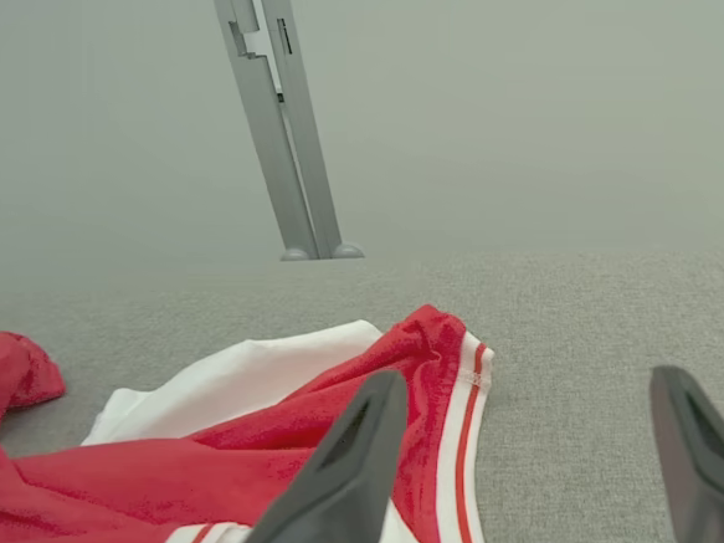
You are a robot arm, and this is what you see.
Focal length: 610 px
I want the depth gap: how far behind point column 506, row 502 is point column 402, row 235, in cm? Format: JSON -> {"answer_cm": 56.9}
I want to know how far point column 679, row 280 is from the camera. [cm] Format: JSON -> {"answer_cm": 35.6}
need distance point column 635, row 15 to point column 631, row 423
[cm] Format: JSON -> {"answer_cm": 54.0}
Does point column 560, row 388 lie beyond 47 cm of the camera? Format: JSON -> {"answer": false}
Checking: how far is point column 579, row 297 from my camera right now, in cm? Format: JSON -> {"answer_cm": 35.1}
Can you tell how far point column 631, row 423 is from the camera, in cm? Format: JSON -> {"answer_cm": 24.4}
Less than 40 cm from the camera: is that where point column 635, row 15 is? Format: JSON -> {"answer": false}
